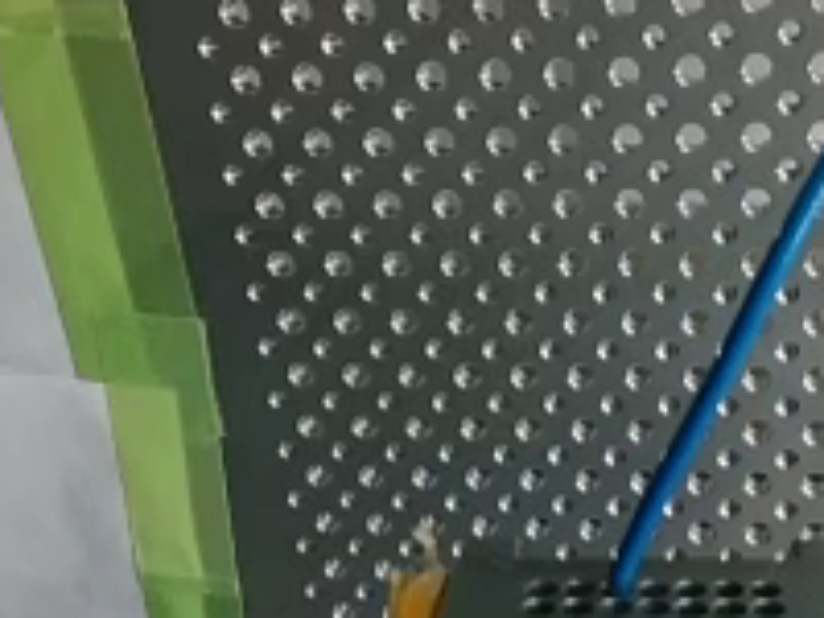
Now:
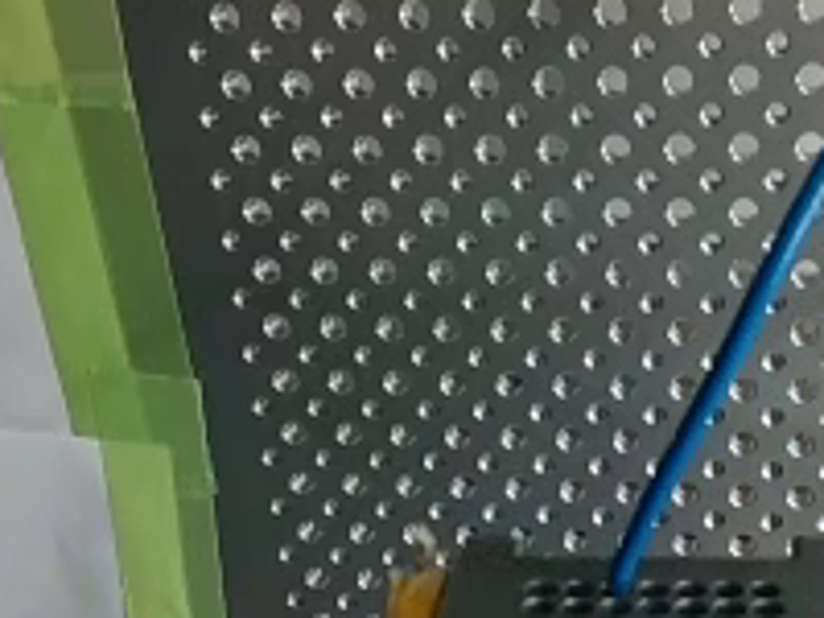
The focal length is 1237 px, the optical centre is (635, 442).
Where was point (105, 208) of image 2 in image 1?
[103, 143]
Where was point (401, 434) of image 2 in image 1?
[410, 375]
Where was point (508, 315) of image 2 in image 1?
[516, 248]
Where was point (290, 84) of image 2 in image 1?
[289, 10]
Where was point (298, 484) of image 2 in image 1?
[306, 426]
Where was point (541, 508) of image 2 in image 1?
[553, 449]
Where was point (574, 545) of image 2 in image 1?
[584, 495]
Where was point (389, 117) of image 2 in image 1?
[391, 43]
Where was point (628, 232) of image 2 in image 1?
[638, 161]
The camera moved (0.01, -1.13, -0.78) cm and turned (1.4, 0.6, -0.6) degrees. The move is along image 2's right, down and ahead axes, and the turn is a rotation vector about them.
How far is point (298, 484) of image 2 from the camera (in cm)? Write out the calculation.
Match in image 1: (306, 426)
Lens distortion: small
With the camera's turn undone = (306, 426) rotated by (-1.4, -0.6, 0.6) degrees = (292, 453)
Parallax in y = 453 - 484 = -31 px
Pixels from centre = 453 - 442 = 11 px
Depth = (focal length * move down - pixels from centre * move ahead) / parallax = (1237 * (-1.13) - 11 * (-0.78)) / (-31) = (-1397.81 - (-8.58)) / (-31) = -1389.23 / (-31) = 44.8 cm
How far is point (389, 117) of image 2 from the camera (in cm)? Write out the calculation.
Match in image 1: (391, 43)
Lens distortion: small
With the camera's turn undone = (391, 43) rotated by (-1.4, -0.6, 0.6) degrees = (383, 73)
Parallax in y = 73 - 117 = -44 px
Pixels from centre = 73 - 442 = -369 px
Depth = (focal length * move down - pixels from centre * move ahead) / parallax = (1237 * (-1.13) - (-369) * (-0.78)) / (-44) = (-1397.81 - 287.82) / (-44) = -1685.63 / (-44) = 38.3 cm
